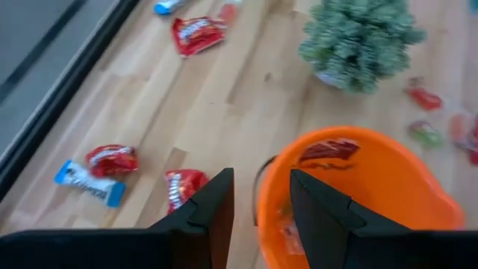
Is the small red packet @ [112, 160] lost if only the right half of the frame is kept?
yes

If a robot wrongly reported which side of the red candy packet @ [187, 180] the small red packet @ [112, 160] is on, what did it report, left or right?
right

Suppose another picture is butted against this photo's right edge. Is the orange bucket @ [376, 172] nearer that shared border than the opposite edge?
yes

